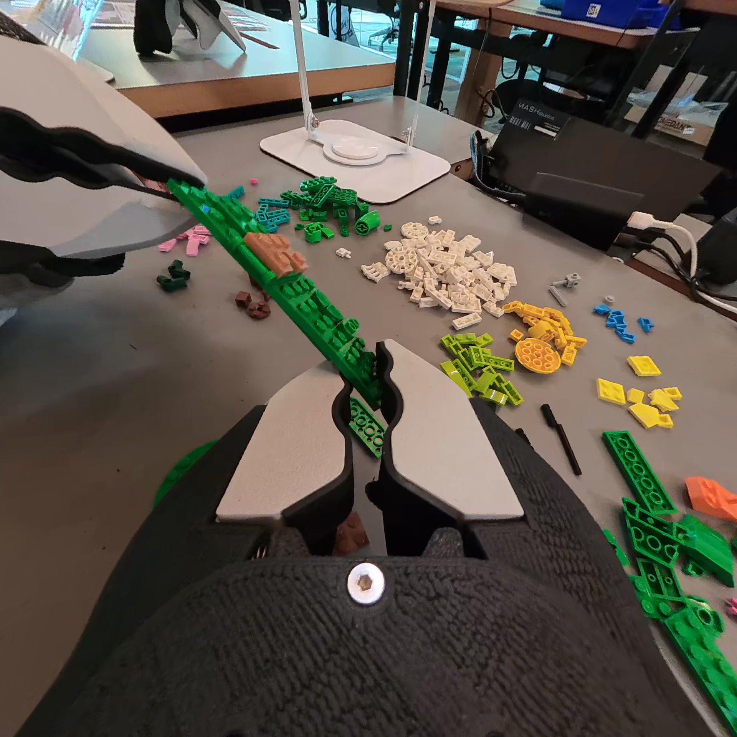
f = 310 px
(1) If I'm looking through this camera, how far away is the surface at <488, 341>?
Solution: ~0.23 m
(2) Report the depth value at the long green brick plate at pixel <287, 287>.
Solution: ~0.10 m
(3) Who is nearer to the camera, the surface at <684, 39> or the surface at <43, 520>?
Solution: the surface at <43, 520>
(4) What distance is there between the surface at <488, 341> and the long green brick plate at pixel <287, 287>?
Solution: ~0.18 m
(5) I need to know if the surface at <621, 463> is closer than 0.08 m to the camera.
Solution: nope
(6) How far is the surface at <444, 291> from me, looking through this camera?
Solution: ~0.26 m
